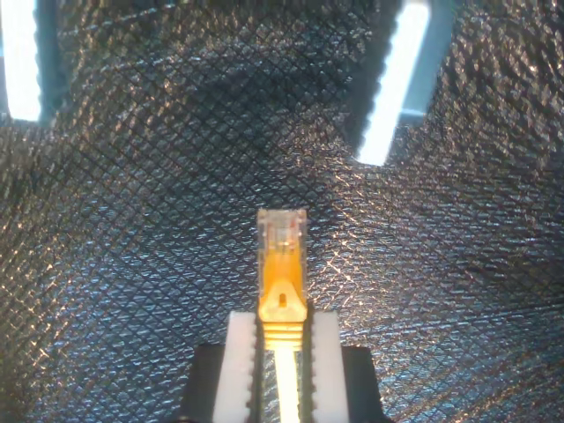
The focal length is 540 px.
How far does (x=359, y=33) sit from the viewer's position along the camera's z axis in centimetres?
38.1

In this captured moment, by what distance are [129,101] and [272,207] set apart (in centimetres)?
12.6

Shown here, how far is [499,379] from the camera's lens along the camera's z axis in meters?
0.387

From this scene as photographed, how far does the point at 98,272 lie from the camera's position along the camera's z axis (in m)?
0.392

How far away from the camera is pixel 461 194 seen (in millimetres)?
388

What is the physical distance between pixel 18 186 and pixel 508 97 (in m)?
0.356

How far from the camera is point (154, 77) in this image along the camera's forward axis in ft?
1.251

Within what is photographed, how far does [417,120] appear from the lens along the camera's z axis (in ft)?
1.261

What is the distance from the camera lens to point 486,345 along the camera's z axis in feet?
1.274

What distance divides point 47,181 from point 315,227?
7.75 inches

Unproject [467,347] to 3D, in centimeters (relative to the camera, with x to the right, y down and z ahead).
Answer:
(12.8, 9.9, 38.8)

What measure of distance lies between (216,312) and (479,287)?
0.191 meters

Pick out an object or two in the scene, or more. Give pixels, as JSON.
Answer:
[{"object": "clear plug", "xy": [282, 231]}]

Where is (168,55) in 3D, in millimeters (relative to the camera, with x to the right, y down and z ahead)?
(-84, -108, 380)

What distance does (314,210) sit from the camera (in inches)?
15.26
